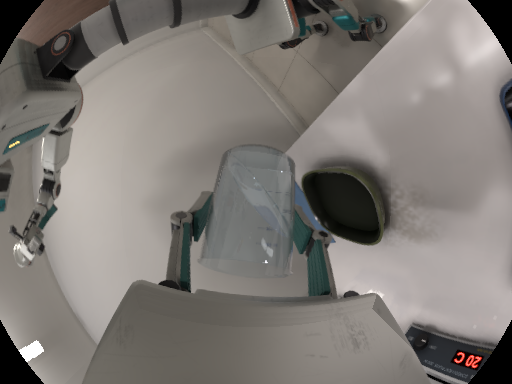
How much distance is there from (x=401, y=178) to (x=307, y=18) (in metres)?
1.080

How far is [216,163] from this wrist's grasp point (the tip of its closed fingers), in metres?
0.928

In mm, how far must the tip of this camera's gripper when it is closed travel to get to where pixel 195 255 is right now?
899

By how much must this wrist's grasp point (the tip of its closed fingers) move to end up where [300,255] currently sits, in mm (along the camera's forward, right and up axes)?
(871, 294, -390)

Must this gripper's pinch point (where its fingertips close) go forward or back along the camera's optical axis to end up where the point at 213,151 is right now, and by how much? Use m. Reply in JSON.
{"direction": "forward", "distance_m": 0.883}

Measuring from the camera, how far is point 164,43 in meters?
1.157

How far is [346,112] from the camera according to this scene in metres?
0.120

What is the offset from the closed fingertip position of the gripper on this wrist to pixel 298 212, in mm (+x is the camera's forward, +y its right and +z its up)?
(-6, 47, 3)

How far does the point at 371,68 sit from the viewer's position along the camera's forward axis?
3.02 inches

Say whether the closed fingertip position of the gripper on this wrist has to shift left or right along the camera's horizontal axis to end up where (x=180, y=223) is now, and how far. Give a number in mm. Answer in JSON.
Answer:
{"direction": "left", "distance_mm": 48}

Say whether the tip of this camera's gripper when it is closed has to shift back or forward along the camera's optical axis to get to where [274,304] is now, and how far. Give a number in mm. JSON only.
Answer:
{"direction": "back", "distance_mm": 125}

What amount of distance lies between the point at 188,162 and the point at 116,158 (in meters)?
0.562

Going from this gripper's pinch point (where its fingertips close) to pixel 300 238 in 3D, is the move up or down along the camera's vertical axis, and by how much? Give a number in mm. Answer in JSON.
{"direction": "down", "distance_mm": 18}

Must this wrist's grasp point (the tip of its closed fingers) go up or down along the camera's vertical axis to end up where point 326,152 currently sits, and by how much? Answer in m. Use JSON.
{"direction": "up", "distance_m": 0.065}

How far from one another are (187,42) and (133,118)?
1.041 m

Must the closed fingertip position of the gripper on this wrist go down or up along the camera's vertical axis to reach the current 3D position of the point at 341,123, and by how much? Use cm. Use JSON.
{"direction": "up", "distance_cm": 8.4}

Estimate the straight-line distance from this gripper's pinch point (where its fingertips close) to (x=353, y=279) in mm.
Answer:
246

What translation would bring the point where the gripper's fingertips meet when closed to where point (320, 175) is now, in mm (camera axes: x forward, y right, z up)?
(26, 82, 43)

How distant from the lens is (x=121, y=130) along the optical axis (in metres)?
0.946

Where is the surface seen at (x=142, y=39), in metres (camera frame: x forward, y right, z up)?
(0.982, -1.162, 1.562)
